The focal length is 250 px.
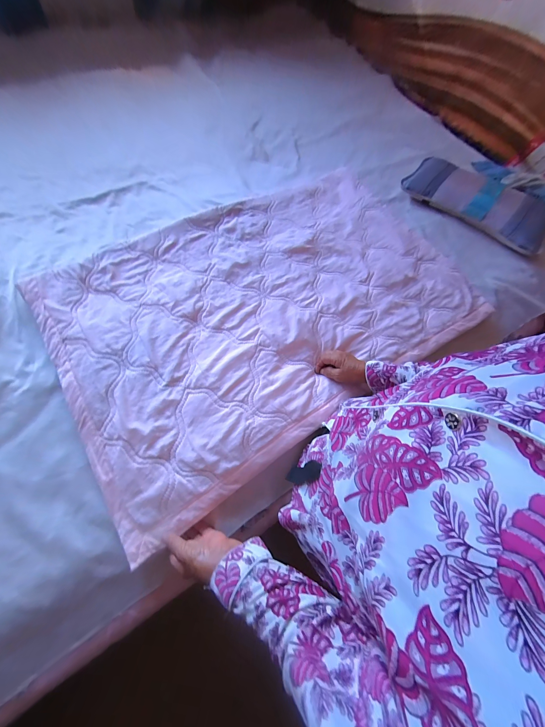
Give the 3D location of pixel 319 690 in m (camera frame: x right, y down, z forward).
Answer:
(0.037, 0.256, 0.196)

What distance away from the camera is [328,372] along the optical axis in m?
0.535

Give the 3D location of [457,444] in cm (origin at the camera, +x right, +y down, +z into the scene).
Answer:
(12.5, 5.5, 16.9)

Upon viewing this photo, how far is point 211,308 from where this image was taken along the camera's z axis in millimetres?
587

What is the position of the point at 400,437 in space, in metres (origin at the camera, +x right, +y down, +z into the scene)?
(0.104, 0.060, 0.203)

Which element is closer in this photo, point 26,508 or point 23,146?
point 26,508

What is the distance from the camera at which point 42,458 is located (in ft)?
1.550

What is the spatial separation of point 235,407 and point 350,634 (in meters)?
0.340

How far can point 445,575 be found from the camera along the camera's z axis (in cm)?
14.0

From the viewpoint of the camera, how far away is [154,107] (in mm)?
872

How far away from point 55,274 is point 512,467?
0.833 m

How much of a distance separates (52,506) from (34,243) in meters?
0.658

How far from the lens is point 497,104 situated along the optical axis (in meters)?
1.070

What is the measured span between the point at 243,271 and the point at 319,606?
634mm

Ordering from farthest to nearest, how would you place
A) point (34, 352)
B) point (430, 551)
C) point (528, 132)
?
point (528, 132) → point (34, 352) → point (430, 551)

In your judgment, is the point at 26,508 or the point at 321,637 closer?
the point at 321,637

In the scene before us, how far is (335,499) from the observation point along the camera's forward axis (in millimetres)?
233

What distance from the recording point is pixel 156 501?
427 mm

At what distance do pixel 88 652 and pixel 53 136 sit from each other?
1.333m

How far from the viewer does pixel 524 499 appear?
4.86 inches

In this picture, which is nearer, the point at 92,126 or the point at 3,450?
the point at 3,450

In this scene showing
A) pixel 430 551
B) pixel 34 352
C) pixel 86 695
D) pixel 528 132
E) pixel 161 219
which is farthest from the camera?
pixel 528 132

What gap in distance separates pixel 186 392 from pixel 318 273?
44.8 cm
